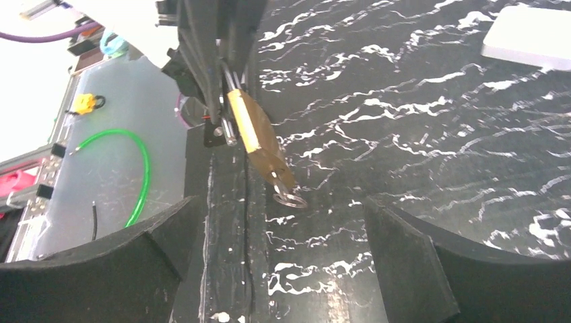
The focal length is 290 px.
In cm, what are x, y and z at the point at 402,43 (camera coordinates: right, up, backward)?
(18.7, 19.4, -46.4)

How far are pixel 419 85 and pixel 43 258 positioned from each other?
2.484ft

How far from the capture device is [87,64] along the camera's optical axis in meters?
0.85

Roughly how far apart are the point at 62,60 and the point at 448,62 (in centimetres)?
110.7

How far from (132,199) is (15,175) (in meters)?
0.43

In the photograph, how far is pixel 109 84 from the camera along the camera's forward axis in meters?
0.76

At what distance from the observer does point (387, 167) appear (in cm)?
39.3

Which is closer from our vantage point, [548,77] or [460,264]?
[460,264]

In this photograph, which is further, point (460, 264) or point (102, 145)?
point (102, 145)

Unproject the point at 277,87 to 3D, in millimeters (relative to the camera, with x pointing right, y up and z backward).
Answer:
(-16, 140, -529)

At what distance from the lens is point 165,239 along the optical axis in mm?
106

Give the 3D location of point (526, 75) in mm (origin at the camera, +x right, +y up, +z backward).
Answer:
(309, 115, -372)

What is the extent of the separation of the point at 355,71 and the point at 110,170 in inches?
20.99

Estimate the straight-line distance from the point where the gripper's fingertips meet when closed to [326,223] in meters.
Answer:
0.26

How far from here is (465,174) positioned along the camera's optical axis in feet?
1.16

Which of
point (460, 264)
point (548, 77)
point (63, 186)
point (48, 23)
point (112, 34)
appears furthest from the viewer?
point (48, 23)

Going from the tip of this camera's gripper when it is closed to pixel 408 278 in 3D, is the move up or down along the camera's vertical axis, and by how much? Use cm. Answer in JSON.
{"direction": "down", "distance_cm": 1.9}

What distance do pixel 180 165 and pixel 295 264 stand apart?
0.954ft

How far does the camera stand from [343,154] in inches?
16.75

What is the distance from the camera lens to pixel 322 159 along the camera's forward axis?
43.5 centimetres

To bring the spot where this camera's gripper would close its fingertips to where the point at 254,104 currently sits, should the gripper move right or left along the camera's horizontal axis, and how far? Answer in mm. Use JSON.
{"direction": "left", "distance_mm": 19}

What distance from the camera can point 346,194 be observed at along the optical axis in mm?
399

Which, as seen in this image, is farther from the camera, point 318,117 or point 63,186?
point 63,186

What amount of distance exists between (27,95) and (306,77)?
3.219 ft

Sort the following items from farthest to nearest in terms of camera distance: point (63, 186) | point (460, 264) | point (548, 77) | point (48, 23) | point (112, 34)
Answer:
point (48, 23) > point (112, 34) > point (63, 186) > point (548, 77) > point (460, 264)

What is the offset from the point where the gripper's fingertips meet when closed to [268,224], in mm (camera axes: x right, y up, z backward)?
(-24, -68, -278)

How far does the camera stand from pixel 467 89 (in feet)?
1.29
